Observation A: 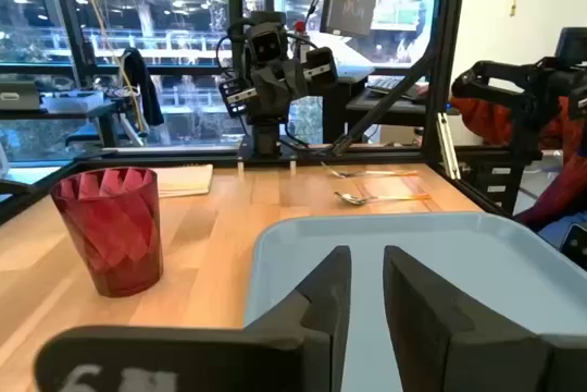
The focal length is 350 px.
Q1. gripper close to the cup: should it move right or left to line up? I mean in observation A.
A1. left

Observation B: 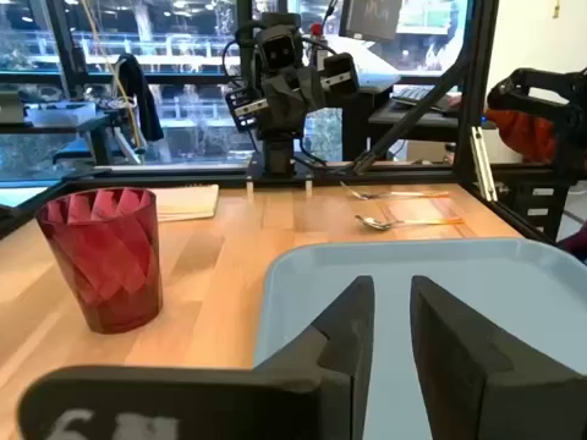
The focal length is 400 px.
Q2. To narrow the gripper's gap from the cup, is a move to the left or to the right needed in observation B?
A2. left

